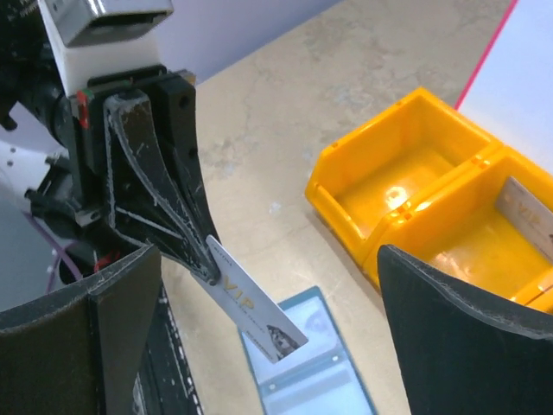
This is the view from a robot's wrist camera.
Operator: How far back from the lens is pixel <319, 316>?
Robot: 0.400 m.
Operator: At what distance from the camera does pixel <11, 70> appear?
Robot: 0.237 m.
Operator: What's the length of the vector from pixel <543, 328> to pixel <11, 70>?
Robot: 0.297 m.
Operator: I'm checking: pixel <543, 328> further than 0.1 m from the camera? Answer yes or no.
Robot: No.
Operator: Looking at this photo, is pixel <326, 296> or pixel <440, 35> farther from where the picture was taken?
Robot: Pixel <440, 35>.
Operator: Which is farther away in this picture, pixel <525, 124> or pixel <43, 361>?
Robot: Pixel <525, 124>.
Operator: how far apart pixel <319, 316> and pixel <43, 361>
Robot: 0.352 m.
